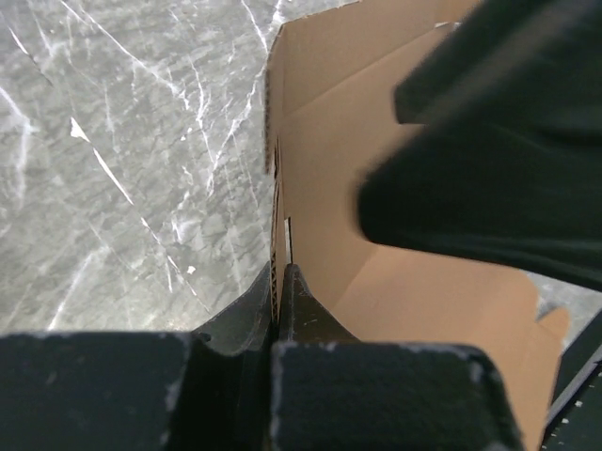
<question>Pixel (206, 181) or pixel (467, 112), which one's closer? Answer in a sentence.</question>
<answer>Pixel (467, 112) sits closer.</answer>
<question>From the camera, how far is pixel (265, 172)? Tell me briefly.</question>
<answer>Somewhere near 0.335 m.</answer>
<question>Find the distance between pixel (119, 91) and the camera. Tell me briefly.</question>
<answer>About 0.338 m from the camera.</answer>
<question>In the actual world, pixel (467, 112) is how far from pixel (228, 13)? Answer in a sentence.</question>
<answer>The distance is about 0.403 m.</answer>
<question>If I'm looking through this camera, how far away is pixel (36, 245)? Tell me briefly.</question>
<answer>Roughly 0.287 m.</answer>
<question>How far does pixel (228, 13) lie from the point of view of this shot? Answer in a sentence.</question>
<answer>I'd estimate 0.384 m.</answer>
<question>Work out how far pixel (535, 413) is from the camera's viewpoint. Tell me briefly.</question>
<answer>0.297 m or so.</answer>
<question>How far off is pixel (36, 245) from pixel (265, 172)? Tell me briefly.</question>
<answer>About 0.194 m apart.</answer>
